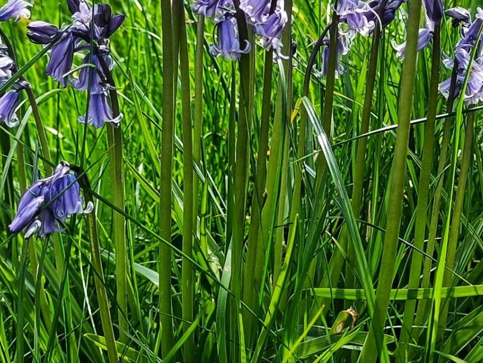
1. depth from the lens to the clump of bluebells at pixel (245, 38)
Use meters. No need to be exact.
Roughly 0.70 m.
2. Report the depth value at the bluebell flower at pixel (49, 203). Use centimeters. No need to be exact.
Estimated at 71 cm.
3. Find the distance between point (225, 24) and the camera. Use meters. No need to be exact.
I'd say 0.72 m.
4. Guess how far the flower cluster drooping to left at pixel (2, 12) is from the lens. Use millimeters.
Roughly 756 mm from the viewpoint.
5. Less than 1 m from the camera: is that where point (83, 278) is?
Yes.
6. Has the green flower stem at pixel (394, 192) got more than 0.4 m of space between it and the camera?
Yes.
